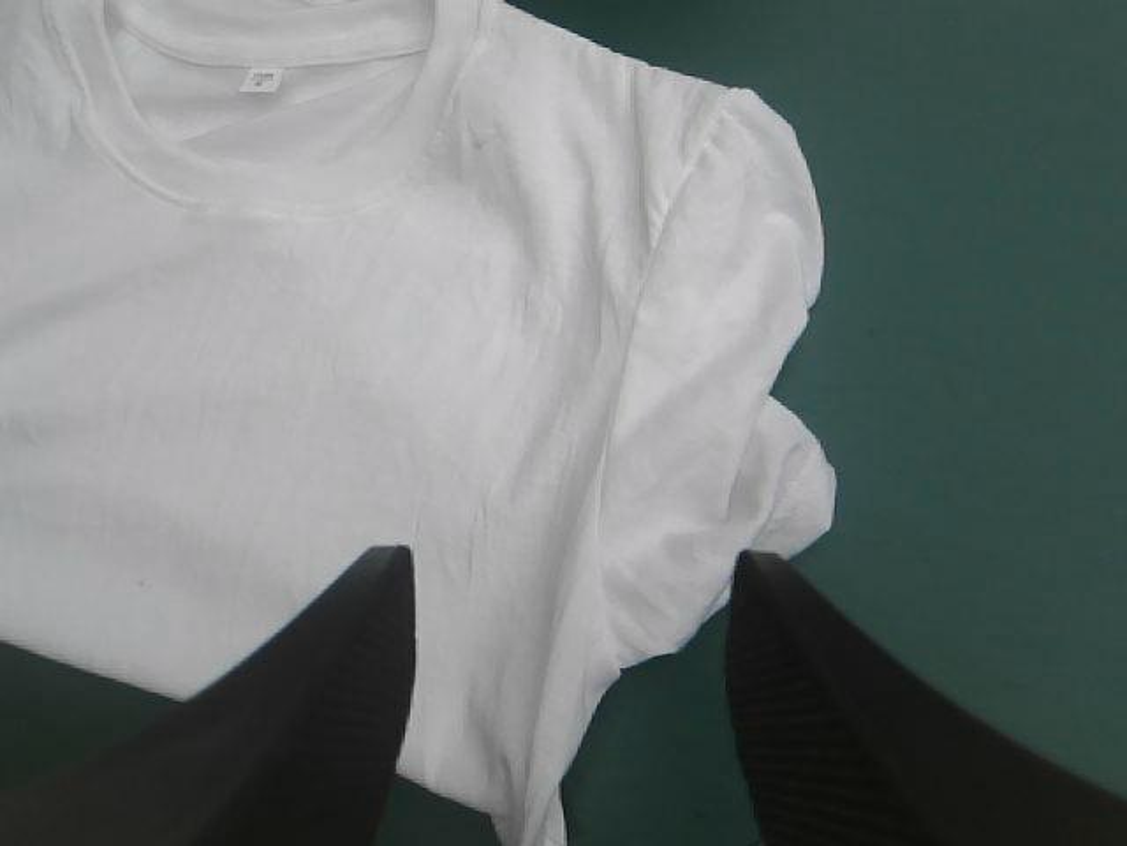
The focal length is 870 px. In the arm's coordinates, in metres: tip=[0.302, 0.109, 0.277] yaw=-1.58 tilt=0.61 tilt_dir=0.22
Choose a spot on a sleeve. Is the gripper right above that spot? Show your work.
Sleeve: pixel (714, 474)
Where the gripper would land: (640, 597)
Gap right in the picture ~ 0.025 m
Gap up in the picture ~ 0.042 m
Picture right, in the arm's axes = (cos(yaw), sin(yaw)) = (cos(-1.58), sin(-1.58)) = (-0.009, -1.000)
Picture up, in the arm's axes = (-sin(yaw), cos(yaw)) = (1.000, -0.009)
Move = gap right * picture right + gap up * picture up = 0.025 * (-0.009, -1.000) + 0.042 * (1.000, -0.009) = (0.042, -0.025) m
Target = tip + move = (0.302, 0.109) + (0.042, -0.025) = (0.344, 0.084) m
Distance to move = sqrt(0.042**2 + (-0.025)**2) = 0.049 m
Lined up (within 0.02 m)? 0.049 >= 0.02, so no
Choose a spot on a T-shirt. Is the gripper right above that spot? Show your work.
T-shirt: pixel (444, 277)
Where the gripper would land: (640, 597)
Gap right in the picture ~ -0.079 m
Gap up in the picture ~ 0.120 m
Picture right, in the arm's axes = (cos(yaw), sin(yaw)) = (cos(-1.58), sin(-1.58)) = (-0.009, -1.000)
Picture up, in the arm's axes = (-sin(yaw), cos(yaw)) = (1.000, -0.009)
Move = gap right * picture right + gap up * picture up = -0.079 * (-0.009, -1.000) + 0.120 * (1.000, -0.009) = (0.121, 0.078) m
Target = tip + move = (0.302, 0.109) + (0.121, 0.078) = (0.423, 0.187) m
Distance to move = sqrt(0.121**2 + 0.078**2) = 0.144 m
Lined up (within 0.02 m)? 0.144 >= 0.02, so no
